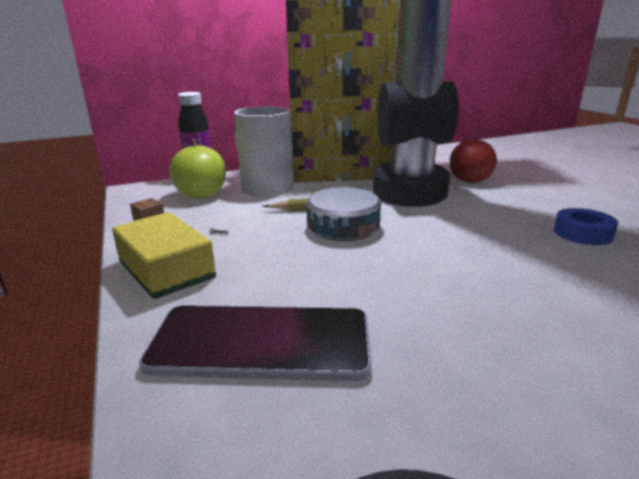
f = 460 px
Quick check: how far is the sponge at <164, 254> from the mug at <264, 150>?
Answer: ~256 mm.
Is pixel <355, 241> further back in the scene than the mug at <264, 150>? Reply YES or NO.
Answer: NO.
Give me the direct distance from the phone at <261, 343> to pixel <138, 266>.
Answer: ~149 mm.
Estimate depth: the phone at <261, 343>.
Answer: ~326 mm.
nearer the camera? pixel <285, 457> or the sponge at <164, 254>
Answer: Pixel <285, 457>.
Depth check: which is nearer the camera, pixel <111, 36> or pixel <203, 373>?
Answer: Pixel <203, 373>.
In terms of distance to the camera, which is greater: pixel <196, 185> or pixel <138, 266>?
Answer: Pixel <196, 185>.
